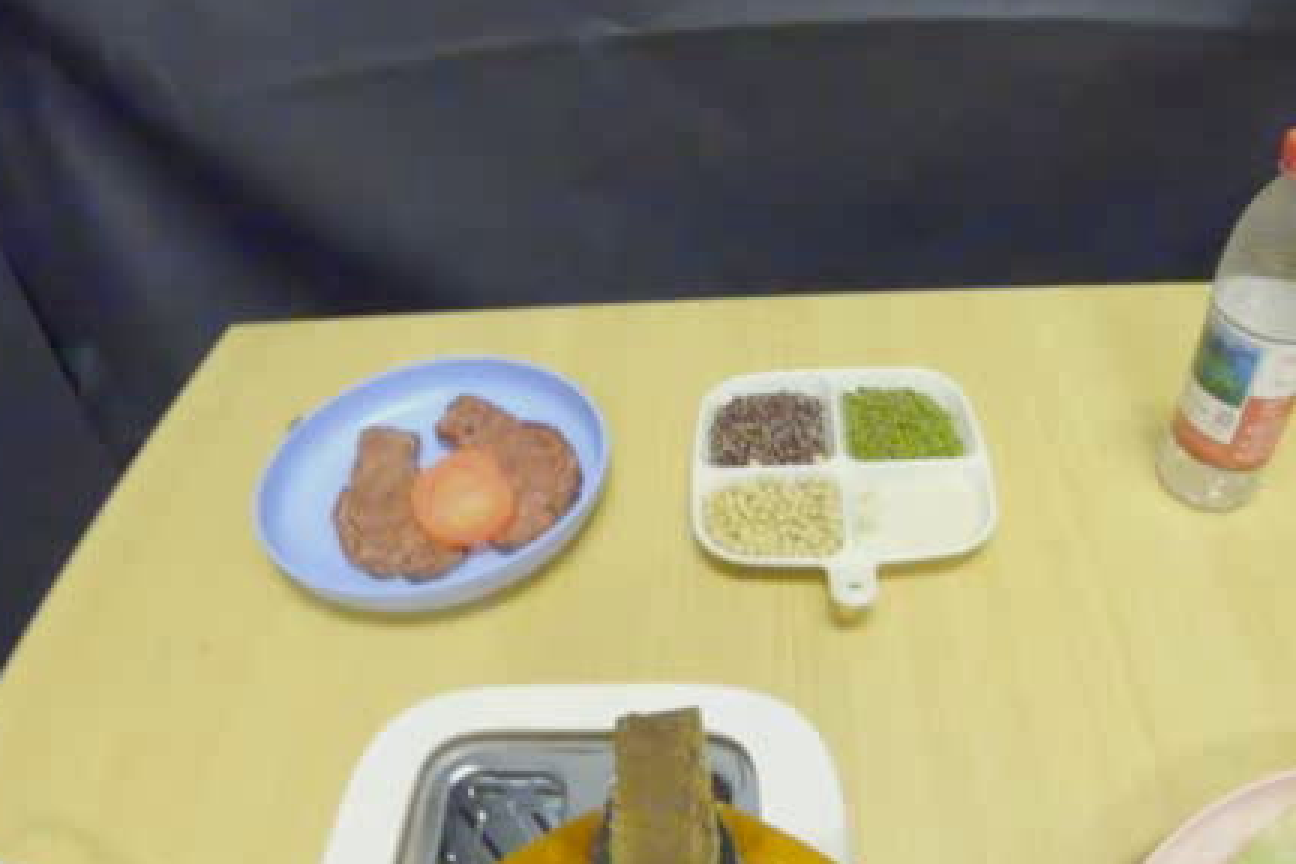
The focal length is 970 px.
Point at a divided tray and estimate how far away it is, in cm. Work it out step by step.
Location: (847, 469)
Opposite edges: (691, 489), (997, 489)
Apparent size = 997 - 691 = 306 px
Real size: about 16.2 cm
Depth = focal length * real size / apparent size = 970 * 16.2 / 306 = 51.4 cm
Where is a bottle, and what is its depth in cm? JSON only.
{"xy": [1255, 328], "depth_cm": 41.0}
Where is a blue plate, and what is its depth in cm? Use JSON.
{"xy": [316, 478], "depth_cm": 52.8}
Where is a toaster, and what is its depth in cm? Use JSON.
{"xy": [556, 793], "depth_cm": 21.2}
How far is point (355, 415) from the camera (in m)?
0.568
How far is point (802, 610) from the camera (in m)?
0.451
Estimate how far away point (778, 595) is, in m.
0.459
